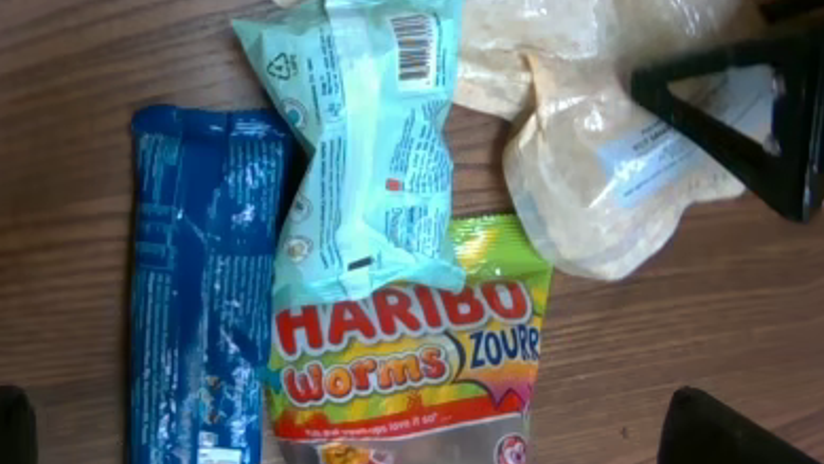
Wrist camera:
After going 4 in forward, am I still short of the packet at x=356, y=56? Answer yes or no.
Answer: yes
